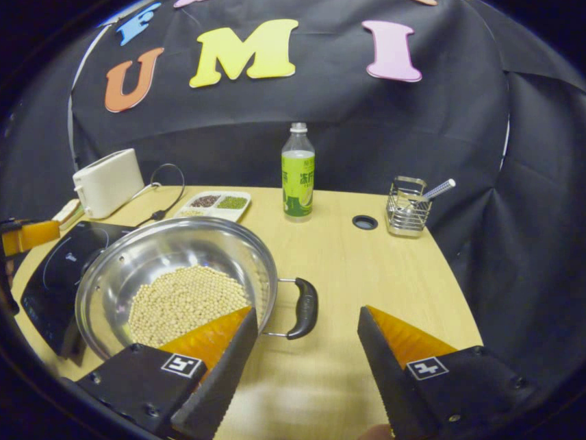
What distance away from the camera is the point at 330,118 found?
583mm

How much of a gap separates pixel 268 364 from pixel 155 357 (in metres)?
0.18

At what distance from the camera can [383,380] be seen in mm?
73

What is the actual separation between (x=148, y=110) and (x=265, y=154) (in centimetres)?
51.1

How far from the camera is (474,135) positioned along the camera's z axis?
1.653 ft

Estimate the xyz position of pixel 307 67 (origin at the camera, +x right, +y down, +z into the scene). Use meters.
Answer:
(0.030, -0.521, 0.511)

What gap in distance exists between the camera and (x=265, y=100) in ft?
1.89

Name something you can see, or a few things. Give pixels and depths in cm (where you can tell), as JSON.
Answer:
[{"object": "pot", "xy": [143, 262], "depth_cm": 28.9}, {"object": "cooktop", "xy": [54, 276]}]

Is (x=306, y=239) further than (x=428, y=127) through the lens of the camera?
No

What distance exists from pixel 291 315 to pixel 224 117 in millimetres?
654

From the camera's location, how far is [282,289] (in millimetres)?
301

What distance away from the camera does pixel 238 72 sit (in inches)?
21.01

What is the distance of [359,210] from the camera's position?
503mm

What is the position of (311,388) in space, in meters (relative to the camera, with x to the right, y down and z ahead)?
(0.014, 0.199, 0.165)

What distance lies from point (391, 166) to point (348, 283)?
506 mm

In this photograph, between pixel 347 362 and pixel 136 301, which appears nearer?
pixel 347 362

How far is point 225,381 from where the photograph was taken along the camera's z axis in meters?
0.07

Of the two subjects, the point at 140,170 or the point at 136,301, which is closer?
the point at 136,301
